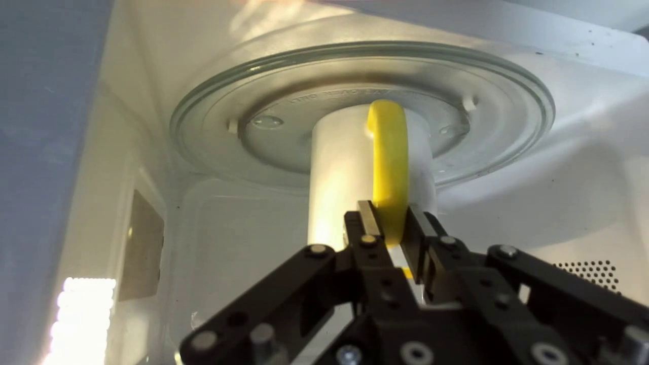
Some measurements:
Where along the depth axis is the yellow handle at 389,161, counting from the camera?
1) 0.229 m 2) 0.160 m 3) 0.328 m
2) 0.160 m
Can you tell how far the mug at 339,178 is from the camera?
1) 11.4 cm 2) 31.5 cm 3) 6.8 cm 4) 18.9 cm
4) 18.9 cm
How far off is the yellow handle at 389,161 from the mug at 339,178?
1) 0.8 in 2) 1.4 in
2) 1.4 in
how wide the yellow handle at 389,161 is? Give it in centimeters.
1.6 cm
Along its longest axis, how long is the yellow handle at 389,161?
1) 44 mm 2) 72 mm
2) 72 mm
